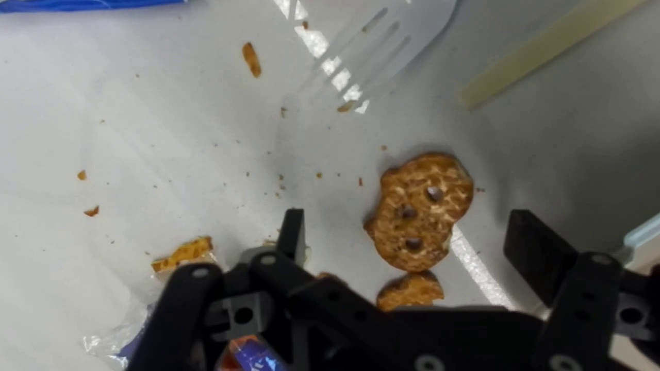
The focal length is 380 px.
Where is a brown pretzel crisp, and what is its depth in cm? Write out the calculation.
Pixel: (423, 212)
Opposite edges: (390, 265), (444, 153)
Size in the image = √((444 - 390)² + (265 - 153)²) = 124 px
True size ≈ 5.9 cm
Depth = focal length · true size / size in the image = 380 · 5.9 / 124 = 18.1 cm
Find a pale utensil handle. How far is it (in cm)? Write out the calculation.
Pixel: (535, 52)
Opposite edges: (542, 30), (558, 55)
Size in the image = √((558 - 542)² + (55 - 30)²) = 30 px
True size ≈ 1.1 cm
Depth = focal length · true size / size in the image = 380 · 1.1 / 30 = 13.9 cm
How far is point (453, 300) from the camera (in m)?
0.190
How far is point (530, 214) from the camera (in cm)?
14.7
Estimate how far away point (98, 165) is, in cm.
18.5
